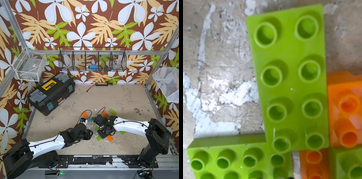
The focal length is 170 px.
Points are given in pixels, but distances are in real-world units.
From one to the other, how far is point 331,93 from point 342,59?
0.024m

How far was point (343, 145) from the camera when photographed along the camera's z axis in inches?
3.23

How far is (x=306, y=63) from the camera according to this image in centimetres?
7.1

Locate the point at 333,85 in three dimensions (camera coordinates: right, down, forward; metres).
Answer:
(0.028, -0.002, 0.079)

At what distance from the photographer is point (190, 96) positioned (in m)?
0.106

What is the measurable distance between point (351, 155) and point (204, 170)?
8.7 centimetres

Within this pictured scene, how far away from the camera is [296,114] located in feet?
0.271

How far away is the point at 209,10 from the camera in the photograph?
9.0 centimetres

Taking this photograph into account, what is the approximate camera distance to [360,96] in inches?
3.11

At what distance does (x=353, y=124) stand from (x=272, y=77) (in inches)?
1.74

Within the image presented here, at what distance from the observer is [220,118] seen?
0.109 m

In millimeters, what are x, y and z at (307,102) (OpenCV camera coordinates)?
(16, 5, 76)

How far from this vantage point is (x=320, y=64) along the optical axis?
2.96 inches

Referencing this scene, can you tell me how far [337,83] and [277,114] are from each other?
0.101ft

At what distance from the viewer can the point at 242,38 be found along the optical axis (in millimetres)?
93

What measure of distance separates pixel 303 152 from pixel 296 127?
0.076ft

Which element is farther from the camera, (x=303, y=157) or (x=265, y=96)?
(x=303, y=157)

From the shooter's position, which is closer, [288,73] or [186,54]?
[288,73]

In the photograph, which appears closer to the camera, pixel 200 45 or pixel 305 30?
pixel 305 30

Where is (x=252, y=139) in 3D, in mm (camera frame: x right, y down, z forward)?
(-12, 28, 107)
